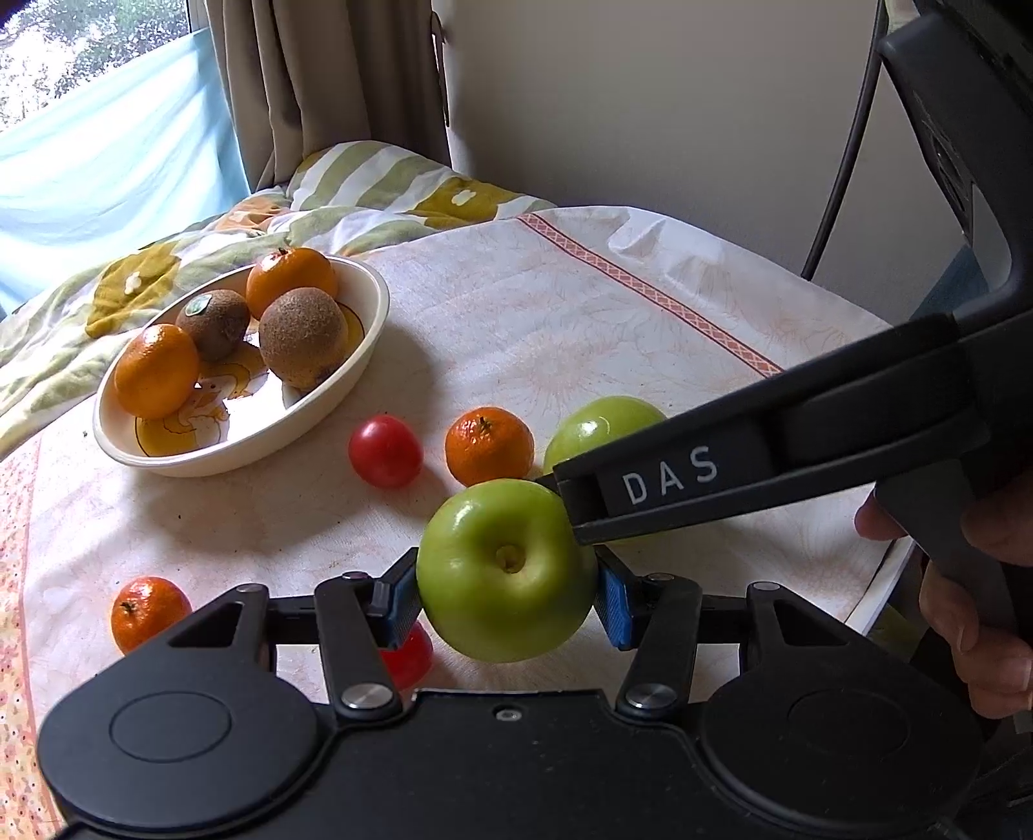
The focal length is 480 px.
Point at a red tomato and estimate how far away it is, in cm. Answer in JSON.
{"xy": [385, 450], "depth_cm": 19.9}
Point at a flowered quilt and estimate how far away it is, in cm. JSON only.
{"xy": [361, 187], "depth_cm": 93.4}
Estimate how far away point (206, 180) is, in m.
1.07
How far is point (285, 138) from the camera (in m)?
0.94
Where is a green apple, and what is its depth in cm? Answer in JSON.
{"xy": [506, 570], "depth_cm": 12.0}
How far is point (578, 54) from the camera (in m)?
0.74
